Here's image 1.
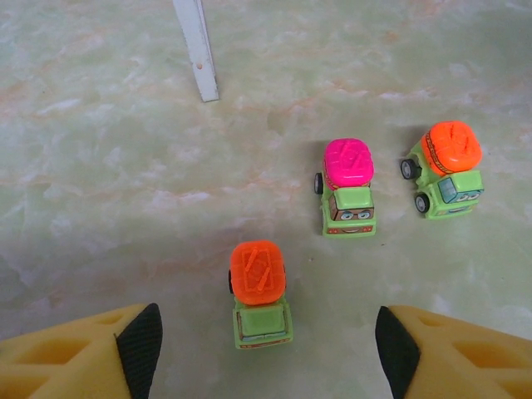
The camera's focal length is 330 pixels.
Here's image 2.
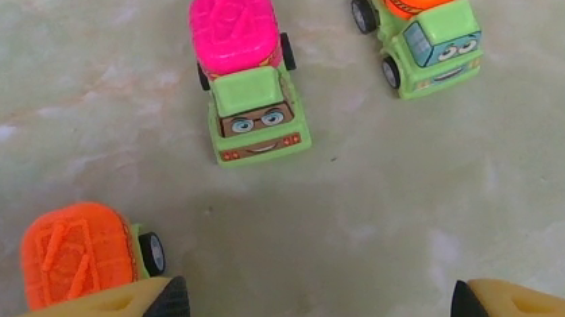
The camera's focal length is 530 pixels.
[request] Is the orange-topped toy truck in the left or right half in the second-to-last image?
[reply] right
